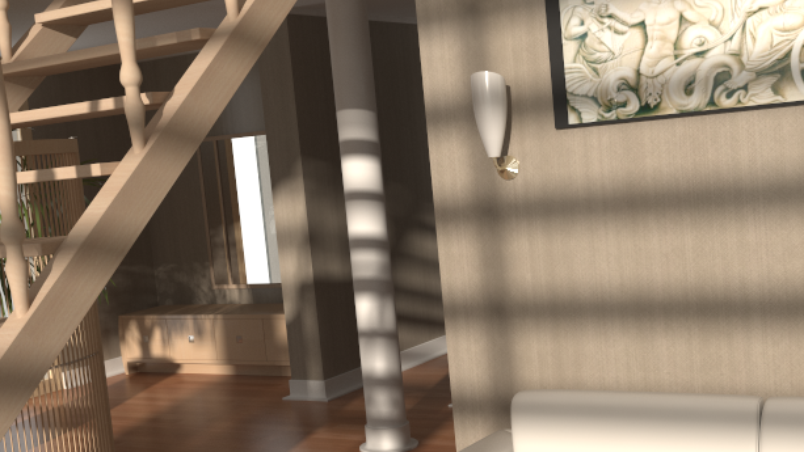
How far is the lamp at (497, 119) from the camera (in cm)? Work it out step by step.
Endpoints: (488, 70), (503, 179)
True span ~ 35.6 cm
Span in pixels = sqrt((503 - 488)**2 + (179 - 70)**2) = 110 px
Focal length ~ 1160 px
Depth = focal length * true span / span in pixels = 1160 * 35.6 / 110 = 375.4 cm
